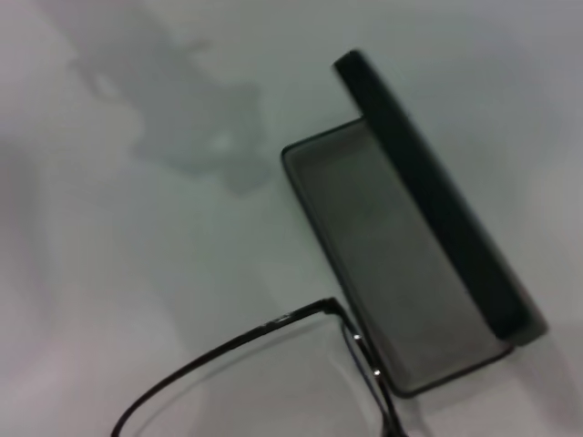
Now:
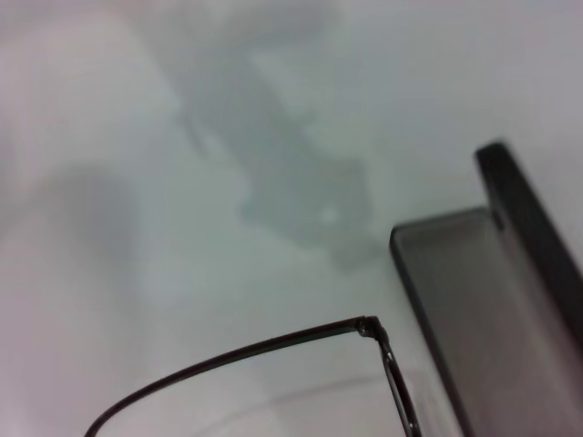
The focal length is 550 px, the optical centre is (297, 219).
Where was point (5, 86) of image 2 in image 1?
out of view
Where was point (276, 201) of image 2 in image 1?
[174, 166]
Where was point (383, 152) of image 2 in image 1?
[272, 101]
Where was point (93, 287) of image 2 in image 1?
[8, 275]
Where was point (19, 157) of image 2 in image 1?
out of view
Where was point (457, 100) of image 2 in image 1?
[338, 39]
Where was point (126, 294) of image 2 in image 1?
[40, 276]
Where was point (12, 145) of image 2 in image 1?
out of view
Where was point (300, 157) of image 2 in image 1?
[192, 119]
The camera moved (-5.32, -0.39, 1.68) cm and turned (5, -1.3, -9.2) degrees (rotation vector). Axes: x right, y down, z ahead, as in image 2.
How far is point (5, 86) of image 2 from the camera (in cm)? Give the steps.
Match in image 1: out of view, so can't triangulate
Estimated depth ≈ 37.7 cm
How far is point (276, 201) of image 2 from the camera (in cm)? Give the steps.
Match in image 1: (174, 166)
Lens distortion: small
With the camera's turn undone = (174, 166) rotated by (-5, 1.3, 9.2) degrees = (194, 196)
Shift in x = 194 − 276 = -82 px
Pixels from centre = 194 − 297 = -103 px
Depth = (focal length × move right − pixels from centre × move ahead) / shift = (550 × (-5.32) − (-103) × 1.68) / (-82) = (-2926 − (-173.04)) / (-82) = -2752.96 / (-82) = 33.6 cm
